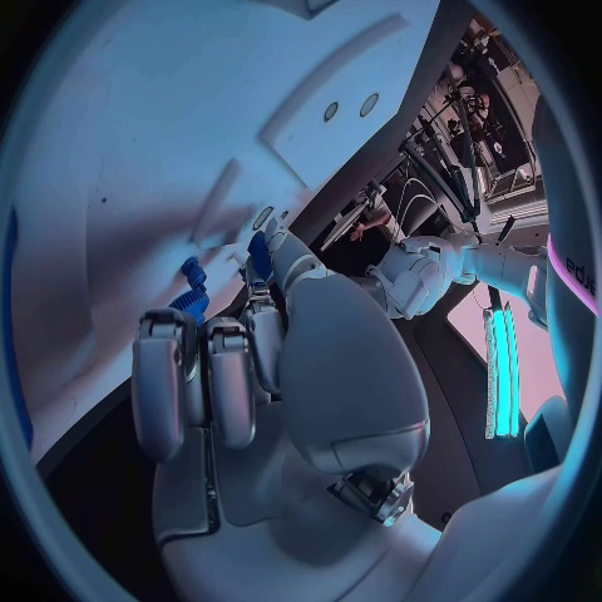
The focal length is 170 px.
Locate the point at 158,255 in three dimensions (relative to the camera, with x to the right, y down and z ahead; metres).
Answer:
(-0.081, -0.022, 0.079)

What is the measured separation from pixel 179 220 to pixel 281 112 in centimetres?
7.3

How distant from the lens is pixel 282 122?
7.4 centimetres

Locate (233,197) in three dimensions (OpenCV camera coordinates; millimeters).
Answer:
(-40, -53, 96)

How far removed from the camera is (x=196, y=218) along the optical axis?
0.09 m

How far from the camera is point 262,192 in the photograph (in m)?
0.12

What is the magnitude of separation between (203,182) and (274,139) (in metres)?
0.04

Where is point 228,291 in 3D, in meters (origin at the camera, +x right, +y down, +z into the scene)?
(-0.106, -0.012, 0.255)

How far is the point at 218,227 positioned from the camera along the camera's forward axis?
0.349 ft

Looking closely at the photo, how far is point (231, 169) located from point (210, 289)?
134 millimetres

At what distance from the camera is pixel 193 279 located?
0.378ft

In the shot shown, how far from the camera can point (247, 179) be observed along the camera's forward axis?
0.10 meters

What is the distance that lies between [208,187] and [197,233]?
0.099ft

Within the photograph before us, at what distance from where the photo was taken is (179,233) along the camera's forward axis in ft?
0.28

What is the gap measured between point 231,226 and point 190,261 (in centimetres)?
3.8

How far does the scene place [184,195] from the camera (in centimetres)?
6.7

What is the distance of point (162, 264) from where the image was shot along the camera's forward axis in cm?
8.7
